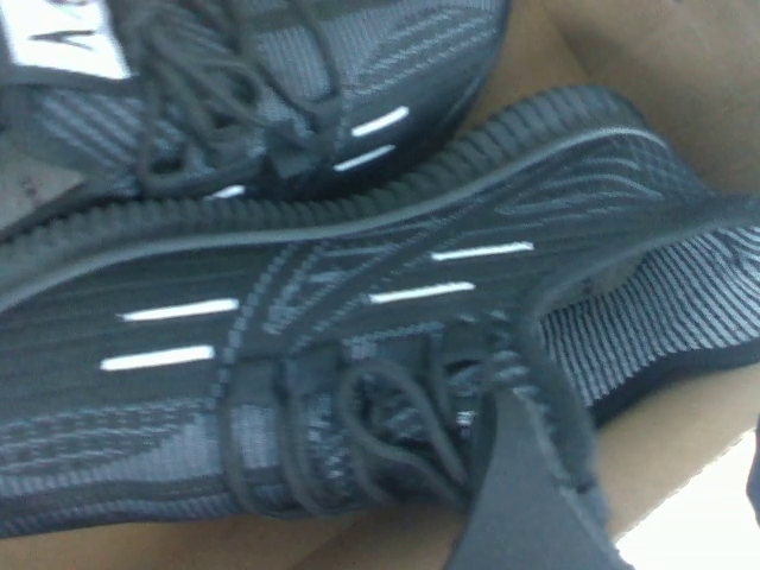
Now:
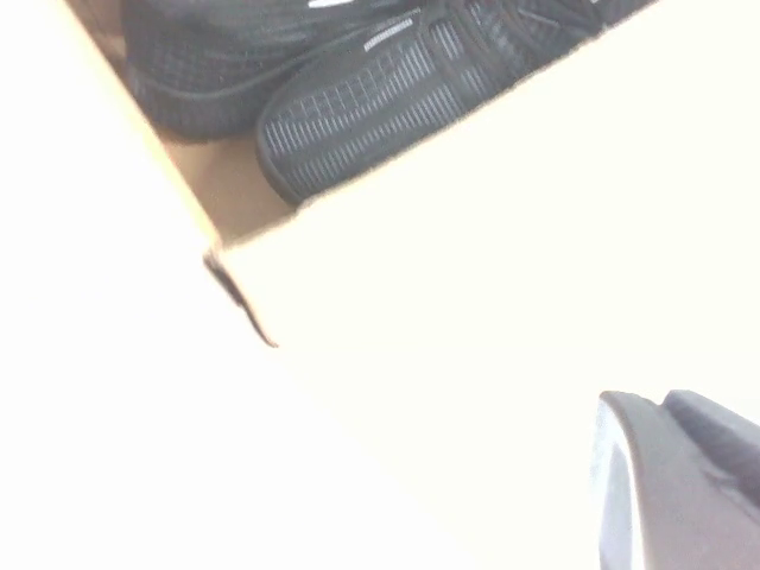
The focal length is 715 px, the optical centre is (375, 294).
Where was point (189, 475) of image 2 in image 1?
out of view
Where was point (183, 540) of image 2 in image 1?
out of view
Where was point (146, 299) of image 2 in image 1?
out of view
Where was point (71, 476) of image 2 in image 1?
out of view
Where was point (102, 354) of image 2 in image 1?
out of view
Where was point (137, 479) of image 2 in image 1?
out of view
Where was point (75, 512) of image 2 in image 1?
out of view
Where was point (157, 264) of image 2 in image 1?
out of view
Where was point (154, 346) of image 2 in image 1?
out of view
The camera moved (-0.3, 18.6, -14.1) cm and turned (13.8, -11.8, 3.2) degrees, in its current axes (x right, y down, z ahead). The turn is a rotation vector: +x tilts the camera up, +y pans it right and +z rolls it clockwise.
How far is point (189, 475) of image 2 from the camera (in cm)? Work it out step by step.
Match in image 1: out of view, so can't triangulate
Depth by eye ≈ 35.2 cm
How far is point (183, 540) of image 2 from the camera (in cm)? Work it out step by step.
Match in image 1: out of view, so can't triangulate
Depth by eye ≈ 34.0 cm
